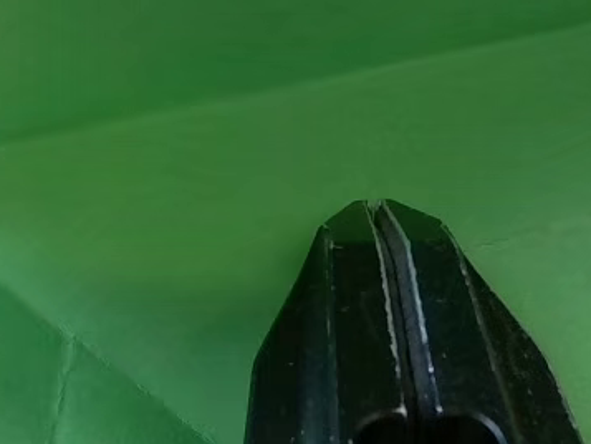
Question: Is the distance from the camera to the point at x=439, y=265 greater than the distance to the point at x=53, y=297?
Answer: no

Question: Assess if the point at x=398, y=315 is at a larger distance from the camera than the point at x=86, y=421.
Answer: no

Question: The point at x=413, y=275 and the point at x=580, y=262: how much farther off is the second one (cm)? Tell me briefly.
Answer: Estimated 2.6 centimeters.

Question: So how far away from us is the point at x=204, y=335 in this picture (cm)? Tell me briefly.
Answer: Looks like 9.3 centimeters.

